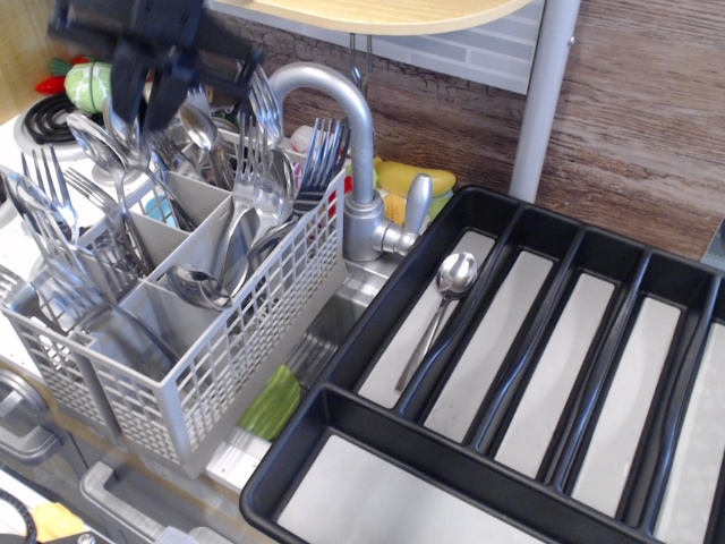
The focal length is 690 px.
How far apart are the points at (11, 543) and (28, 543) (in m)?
0.006
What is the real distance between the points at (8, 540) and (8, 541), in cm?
0.0
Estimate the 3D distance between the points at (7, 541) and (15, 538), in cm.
0.3
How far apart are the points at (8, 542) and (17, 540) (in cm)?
0.3
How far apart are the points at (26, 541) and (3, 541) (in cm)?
0.9
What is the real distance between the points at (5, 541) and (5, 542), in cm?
0.0
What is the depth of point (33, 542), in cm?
25.9
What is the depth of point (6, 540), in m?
0.260
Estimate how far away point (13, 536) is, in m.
0.261
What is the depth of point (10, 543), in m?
0.259
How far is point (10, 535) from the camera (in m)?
0.261
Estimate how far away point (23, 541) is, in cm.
26.0
